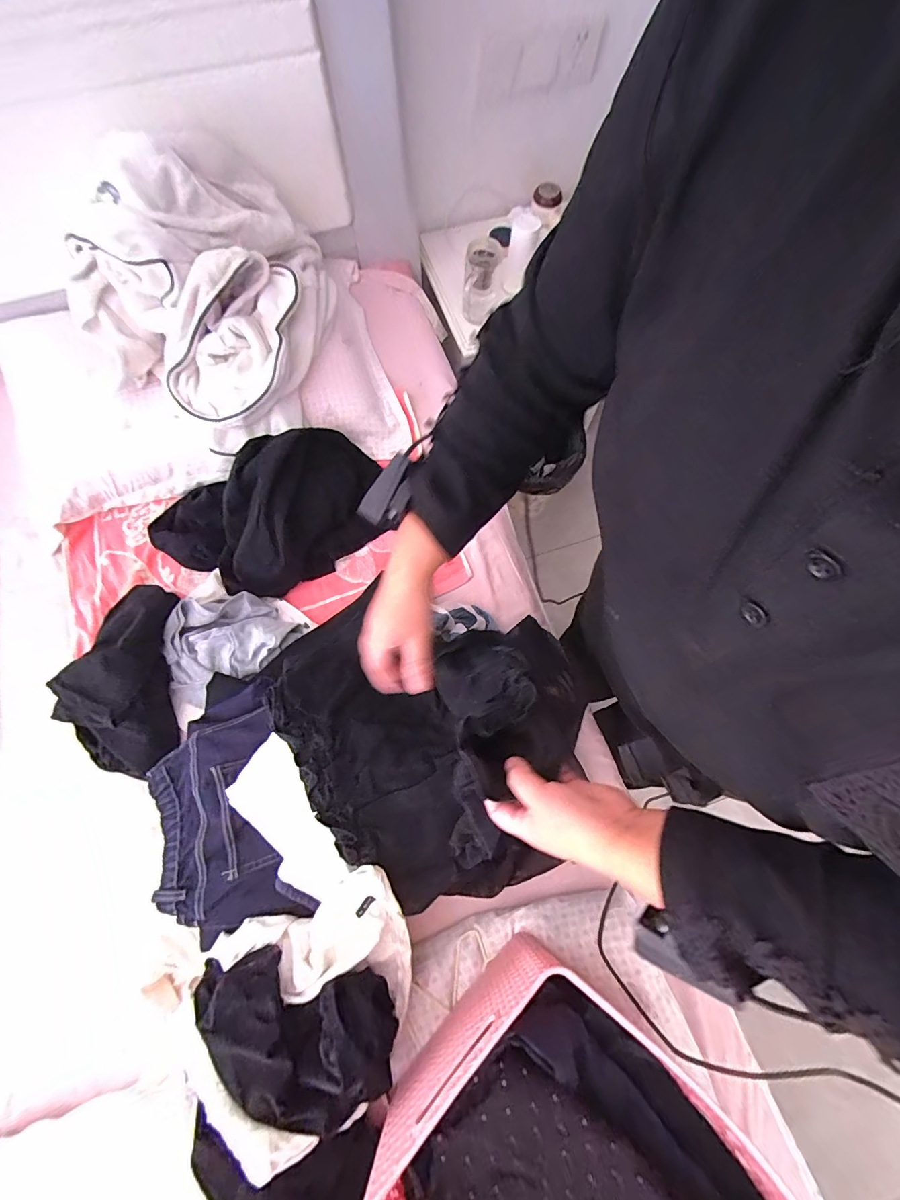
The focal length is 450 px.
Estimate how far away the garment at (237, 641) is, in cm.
77.9
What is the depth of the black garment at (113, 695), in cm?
74.6
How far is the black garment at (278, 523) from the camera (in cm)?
82.3
